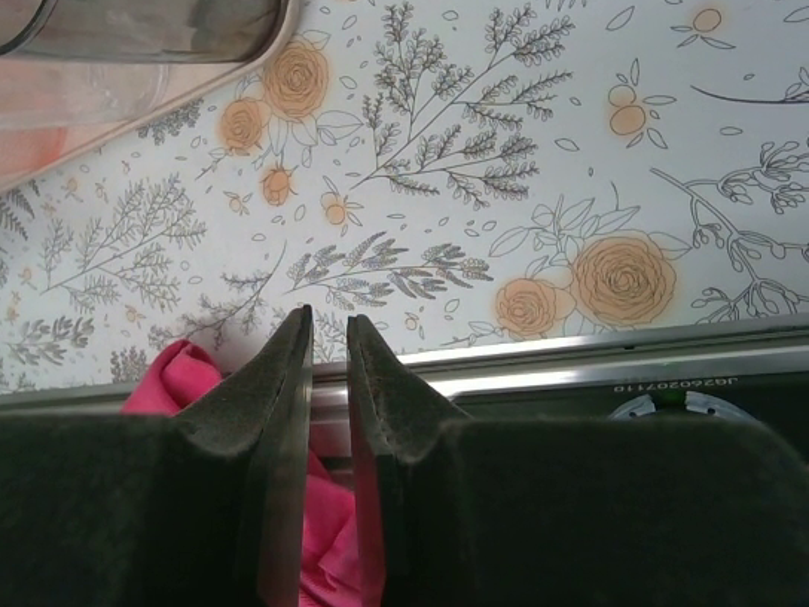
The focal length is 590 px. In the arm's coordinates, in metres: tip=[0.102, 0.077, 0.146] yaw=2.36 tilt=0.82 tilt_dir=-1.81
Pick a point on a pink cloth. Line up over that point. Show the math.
Pink cloth: pixel (182, 374)
Spot straight below the gripper: (480, 243)
Error right in the image ≈ -0.147 m
Error up in the image ≈ -0.079 m
Image right, in the arm's axes = (cos(yaw), sin(yaw)) = (cos(2.36), sin(2.36)) = (-0.710, 0.704)
Image up, in the arm's axes = (-sin(yaw), cos(yaw)) = (-0.704, -0.710)
Move = error right × image right + error up × image up = -0.147 × (-0.710, 0.704) + (-0.079) × (-0.704, -0.710) = (0.160, -0.047) m
New position = tip + move = (0.102, 0.077) + (0.160, -0.047) = (0.262, 0.030) m
Distance to move = √(0.160² + (-0.047)²) = 0.167 m
Lined up already (within 0.02 m)? 0.167 ≥ 0.02, so no
